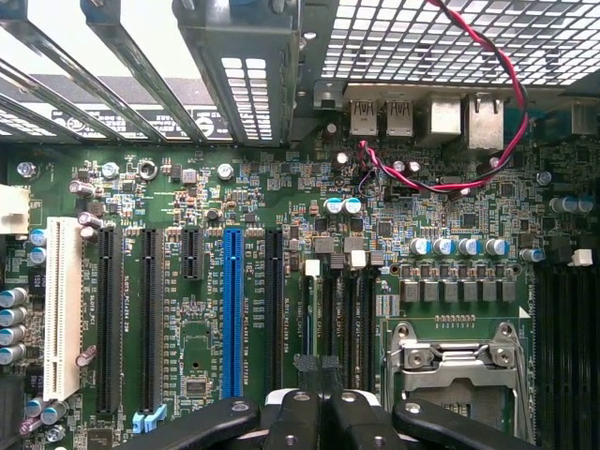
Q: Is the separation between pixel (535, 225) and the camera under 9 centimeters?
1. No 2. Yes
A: 1
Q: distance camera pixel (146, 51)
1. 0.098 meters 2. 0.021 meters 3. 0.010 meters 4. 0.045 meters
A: 1
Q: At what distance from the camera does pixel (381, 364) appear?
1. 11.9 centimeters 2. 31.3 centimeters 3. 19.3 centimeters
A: 3
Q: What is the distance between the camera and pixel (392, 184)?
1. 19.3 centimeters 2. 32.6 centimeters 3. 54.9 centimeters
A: 1
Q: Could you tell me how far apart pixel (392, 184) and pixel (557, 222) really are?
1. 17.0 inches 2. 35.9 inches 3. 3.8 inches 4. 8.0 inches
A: 3
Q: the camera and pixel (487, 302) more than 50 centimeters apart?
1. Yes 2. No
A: 2
